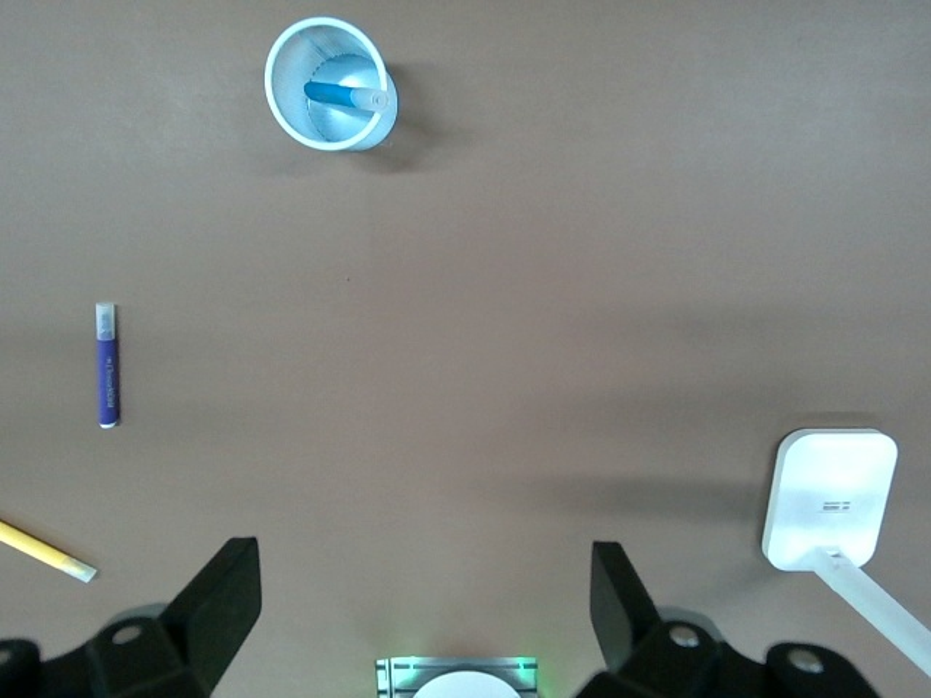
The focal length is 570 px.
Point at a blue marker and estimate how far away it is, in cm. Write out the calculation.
Pixel: (108, 364)
Opposite edges: (106, 303), (109, 428)
Apparent span = sqrt((109 - 106)^2 + (428 - 303)^2) = 125 px
Physical span: about 13.1 cm
Depth = focal length * physical span / apparent span = 570 * 13.1 / 125 = 59.7 cm
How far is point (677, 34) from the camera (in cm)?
48.1
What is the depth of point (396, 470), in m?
0.601
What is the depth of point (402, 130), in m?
0.506
